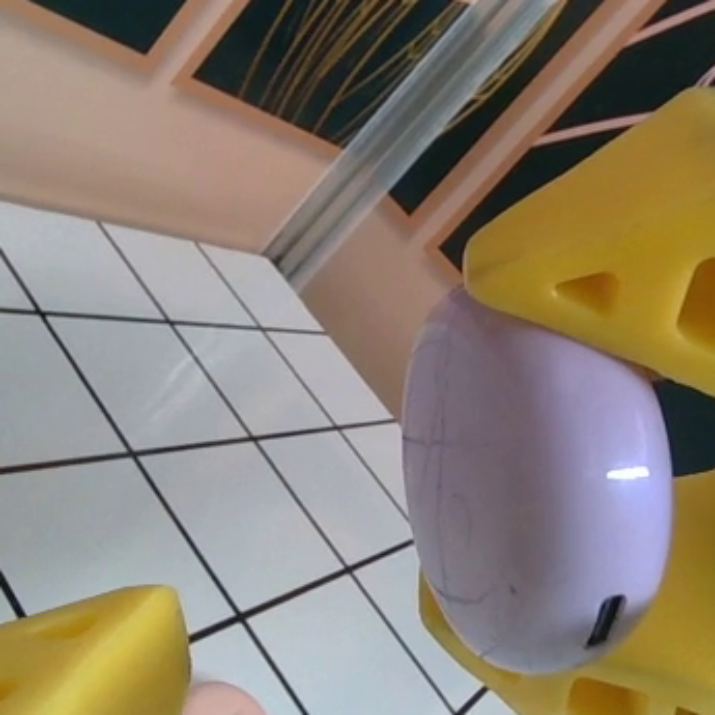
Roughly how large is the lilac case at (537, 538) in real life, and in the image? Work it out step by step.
Real size ≈ 3.8 cm
Opposite edges: (537, 326), (537, 672)
Size in pixels = 672 − 326 = 346 px
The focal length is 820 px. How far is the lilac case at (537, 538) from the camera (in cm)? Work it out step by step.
Distance = focal length × real size / size in pixels = 820 × 3.8 / 346 = 9.0 cm
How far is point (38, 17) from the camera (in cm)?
46.1
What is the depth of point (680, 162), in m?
0.086
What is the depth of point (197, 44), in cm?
55.3
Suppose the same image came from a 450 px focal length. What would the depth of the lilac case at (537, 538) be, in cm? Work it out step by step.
Distance = focal length × real size / size in pixels = 450 × 3.8 / 346 = 4.9 cm
